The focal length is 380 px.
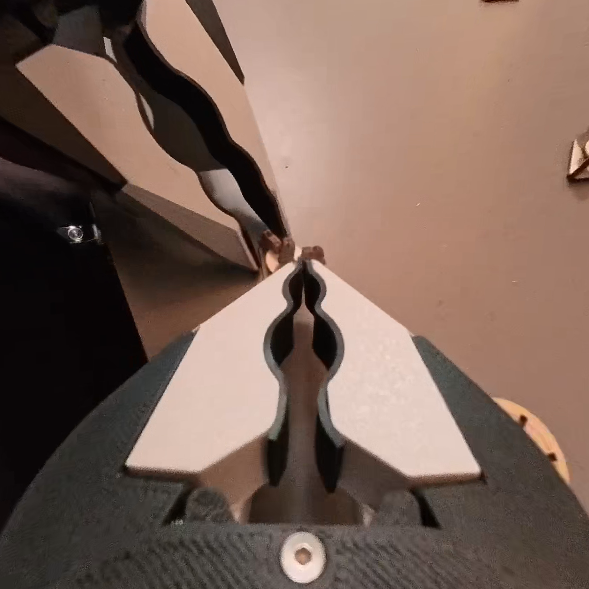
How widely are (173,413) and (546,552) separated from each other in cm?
6.5

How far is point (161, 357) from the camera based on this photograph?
8.8cm

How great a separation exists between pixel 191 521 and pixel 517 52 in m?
0.306

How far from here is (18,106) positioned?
4.24 inches

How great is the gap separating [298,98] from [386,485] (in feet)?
0.686

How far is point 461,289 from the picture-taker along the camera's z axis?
0.576 ft

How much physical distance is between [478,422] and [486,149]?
186mm

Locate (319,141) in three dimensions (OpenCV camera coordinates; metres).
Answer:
(0.014, -0.083, 0.205)

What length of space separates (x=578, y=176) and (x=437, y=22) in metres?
0.137

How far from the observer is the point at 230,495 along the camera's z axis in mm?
70

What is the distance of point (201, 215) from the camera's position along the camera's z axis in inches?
5.59

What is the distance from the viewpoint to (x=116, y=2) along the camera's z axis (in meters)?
0.132

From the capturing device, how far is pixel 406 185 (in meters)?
0.197

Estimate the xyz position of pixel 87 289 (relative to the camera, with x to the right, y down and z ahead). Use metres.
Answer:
(-0.091, -0.002, 0.168)

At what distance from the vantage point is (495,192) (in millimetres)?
198

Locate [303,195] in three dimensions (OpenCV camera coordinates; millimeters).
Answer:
(5, -50, 192)

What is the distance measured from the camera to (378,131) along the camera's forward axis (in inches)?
8.25
